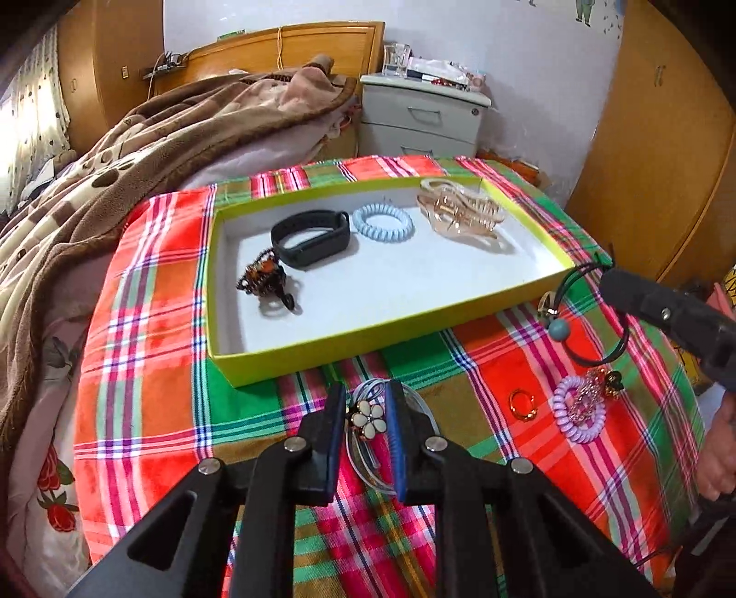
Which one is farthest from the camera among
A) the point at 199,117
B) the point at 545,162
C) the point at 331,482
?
the point at 545,162

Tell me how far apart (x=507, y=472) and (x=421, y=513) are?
7.7 centimetres

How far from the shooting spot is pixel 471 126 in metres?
0.680

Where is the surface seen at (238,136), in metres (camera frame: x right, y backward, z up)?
(-0.237, -0.418, 0.340)

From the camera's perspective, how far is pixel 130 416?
125 mm

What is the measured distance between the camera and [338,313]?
184 mm

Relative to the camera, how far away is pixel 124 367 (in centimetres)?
14.4

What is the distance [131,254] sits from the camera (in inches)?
8.34

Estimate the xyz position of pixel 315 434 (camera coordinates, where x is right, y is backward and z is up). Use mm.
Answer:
(-15, -83, -37)

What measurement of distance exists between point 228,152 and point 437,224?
0.417 m

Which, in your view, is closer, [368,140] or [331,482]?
[331,482]

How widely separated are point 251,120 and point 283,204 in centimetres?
42.6

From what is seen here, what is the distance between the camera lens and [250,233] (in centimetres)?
23.0

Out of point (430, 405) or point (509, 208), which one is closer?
point (430, 405)

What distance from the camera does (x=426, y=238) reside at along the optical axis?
9.39 inches

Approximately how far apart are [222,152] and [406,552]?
0.576 m

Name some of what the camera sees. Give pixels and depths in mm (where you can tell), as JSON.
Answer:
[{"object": "yellow-green tray", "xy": [368, 334], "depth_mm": 148}, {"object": "lilac coil tie", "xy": [580, 410]}, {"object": "beaded clip", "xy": [262, 276], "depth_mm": 170}, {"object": "black hair tie", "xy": [598, 322]}, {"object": "grey nightstand", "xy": [421, 122], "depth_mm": 714}, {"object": "blue coil tie", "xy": [384, 222]}]

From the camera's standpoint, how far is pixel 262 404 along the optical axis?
0.478 feet
